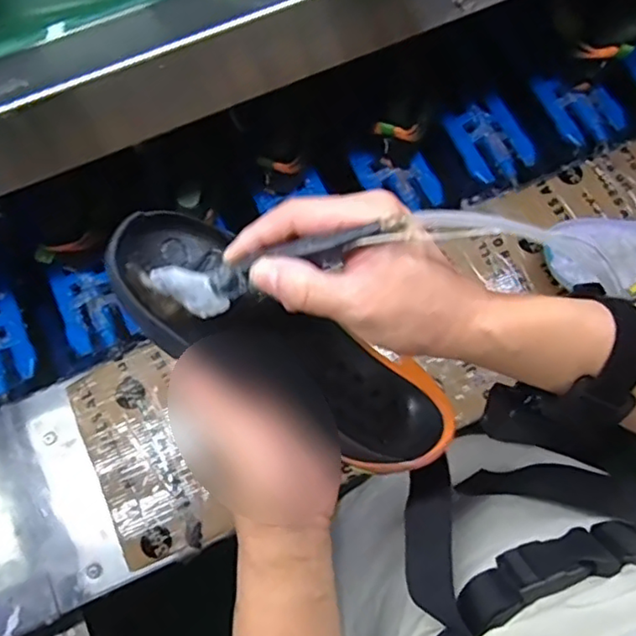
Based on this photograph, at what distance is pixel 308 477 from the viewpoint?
385 mm

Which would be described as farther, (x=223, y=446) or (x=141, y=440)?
(x=141, y=440)

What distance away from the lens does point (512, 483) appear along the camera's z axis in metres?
0.477

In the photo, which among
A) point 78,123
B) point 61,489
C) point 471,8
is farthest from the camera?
point 78,123

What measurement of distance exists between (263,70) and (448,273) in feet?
2.017

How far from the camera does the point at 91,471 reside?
2.269 ft

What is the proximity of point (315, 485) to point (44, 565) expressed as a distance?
43.9 cm

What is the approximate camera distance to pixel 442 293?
0.317 m

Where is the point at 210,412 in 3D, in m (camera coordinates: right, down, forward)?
(-0.066, 0.057, 0.373)

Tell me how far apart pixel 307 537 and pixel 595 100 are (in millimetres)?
794

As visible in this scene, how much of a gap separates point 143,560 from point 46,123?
0.552 m

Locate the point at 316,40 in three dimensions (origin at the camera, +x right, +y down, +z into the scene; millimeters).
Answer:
(-2, -377, 834)

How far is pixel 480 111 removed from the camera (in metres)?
0.875

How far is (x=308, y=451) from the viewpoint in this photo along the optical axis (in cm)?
38.8

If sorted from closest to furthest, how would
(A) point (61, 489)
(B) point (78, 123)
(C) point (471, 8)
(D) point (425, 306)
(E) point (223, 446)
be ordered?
(D) point (425, 306), (E) point (223, 446), (C) point (471, 8), (A) point (61, 489), (B) point (78, 123)

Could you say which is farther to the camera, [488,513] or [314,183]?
[314,183]

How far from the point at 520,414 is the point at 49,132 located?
27.53 inches

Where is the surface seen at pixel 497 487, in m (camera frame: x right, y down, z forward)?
(0.141, 0.134, 0.483)

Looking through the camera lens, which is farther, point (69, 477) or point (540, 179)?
point (540, 179)

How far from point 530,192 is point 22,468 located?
2.310ft

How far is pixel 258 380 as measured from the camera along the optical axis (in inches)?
15.19

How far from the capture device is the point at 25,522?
687 mm

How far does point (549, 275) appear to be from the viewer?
74.9 cm
